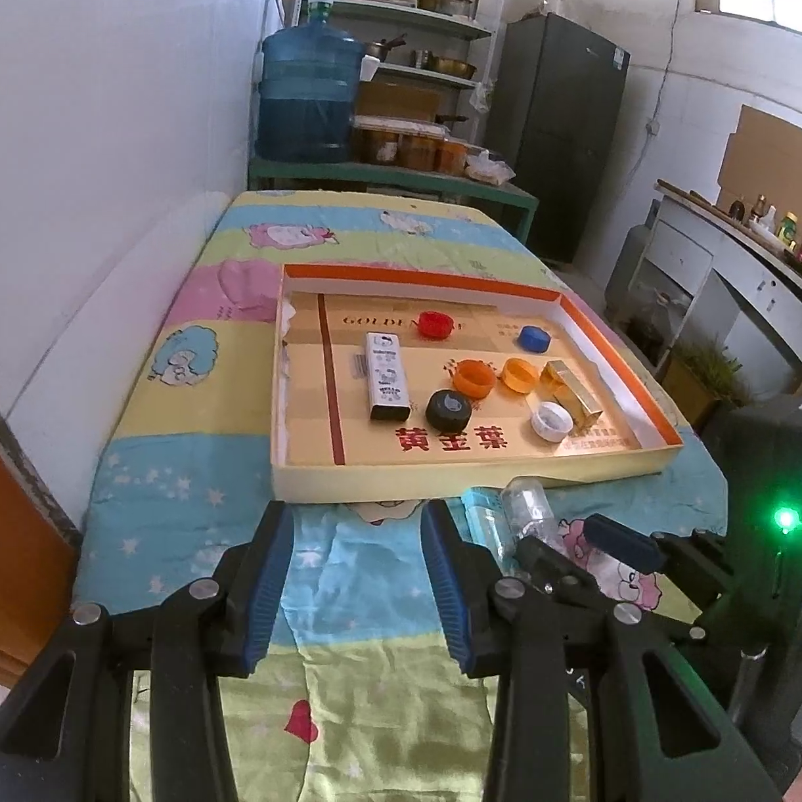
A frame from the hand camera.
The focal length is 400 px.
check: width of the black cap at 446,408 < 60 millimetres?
Yes
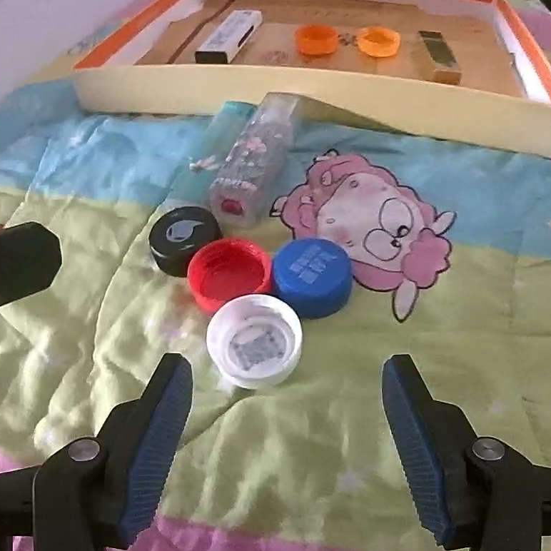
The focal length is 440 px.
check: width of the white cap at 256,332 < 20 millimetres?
No
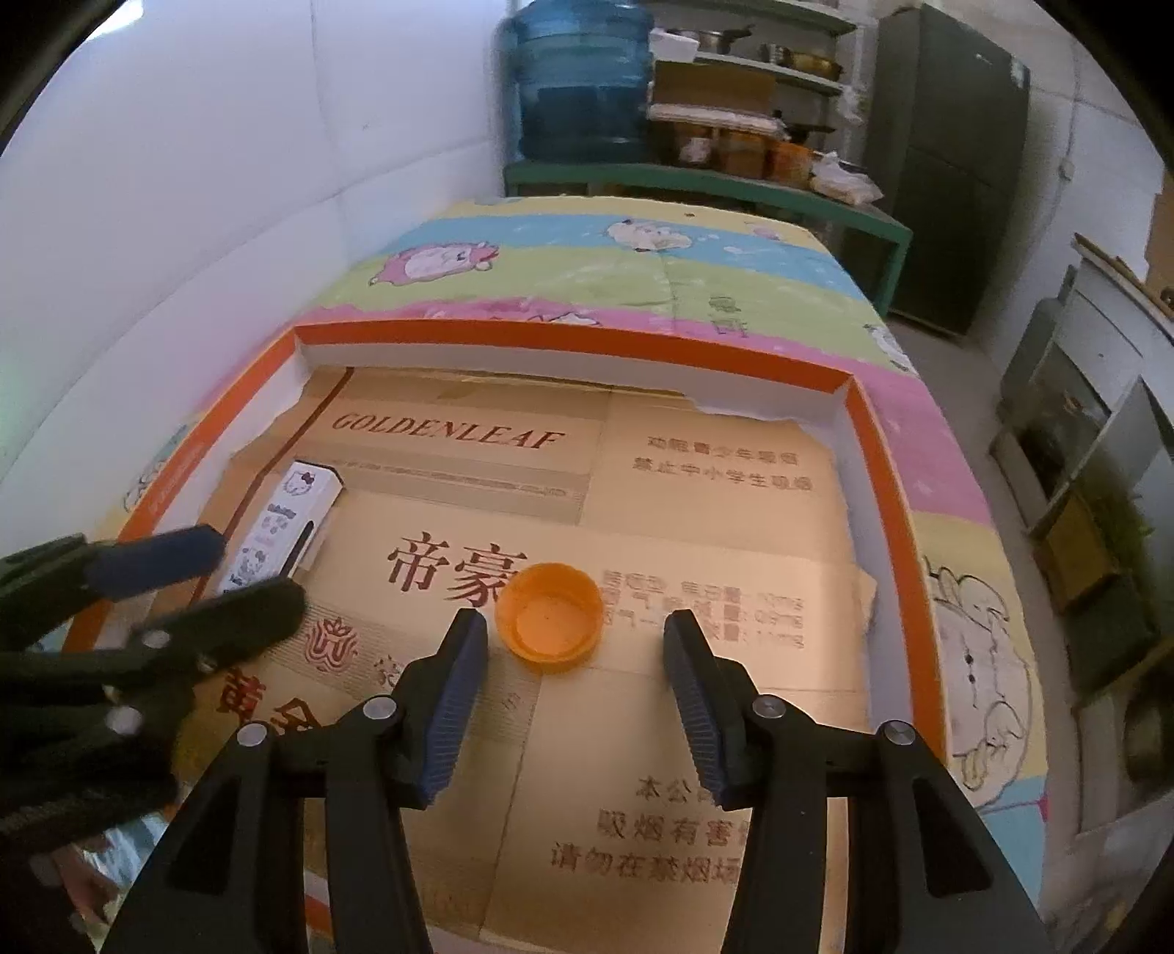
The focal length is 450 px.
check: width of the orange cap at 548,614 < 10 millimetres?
No
